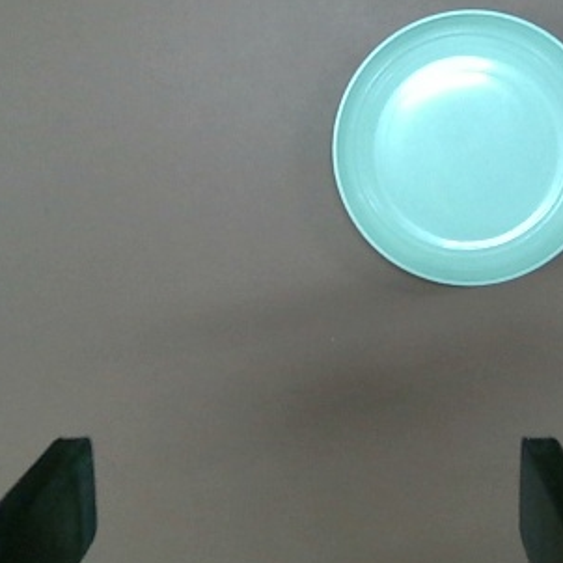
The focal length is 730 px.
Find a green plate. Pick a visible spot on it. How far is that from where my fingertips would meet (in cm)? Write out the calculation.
Where the fingertips would meet: pixel (309, 452), depth ≈ 16.4 cm
Green plate: pixel (470, 138), depth ≈ 53.4 cm
Ahead = object depth - fingertip depth = 53.4 - 16.4 = 37.0 cm
Right of the fingertips ≈ 9.6 cm
Down from the fingertips ≈ -9.2 cm
Distance = sqrt(ahead^2 + right^2 + down^2) = sqrt(37.0^2 + 9.6^2 + (-9.2)^2) = 39.3 cm
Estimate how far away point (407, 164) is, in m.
0.54
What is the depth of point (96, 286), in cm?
55.6
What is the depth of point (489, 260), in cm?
53.2
